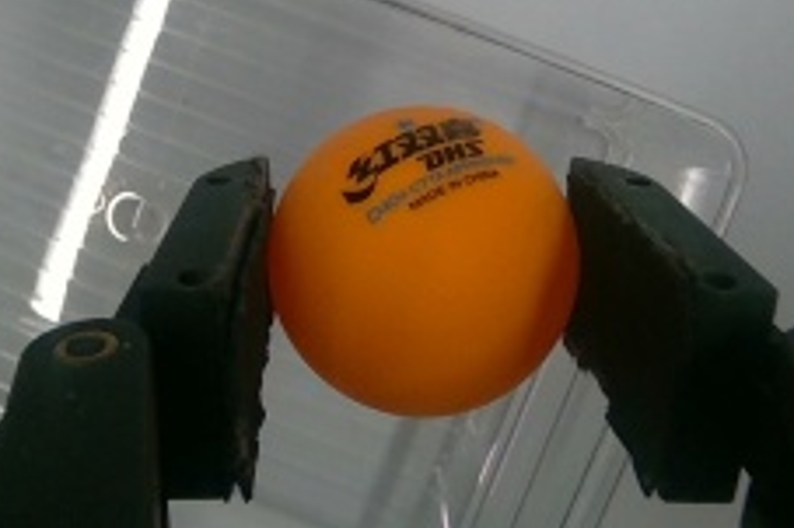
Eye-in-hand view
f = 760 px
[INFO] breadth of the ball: 0.03 m.
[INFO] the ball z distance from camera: 0.08 m.
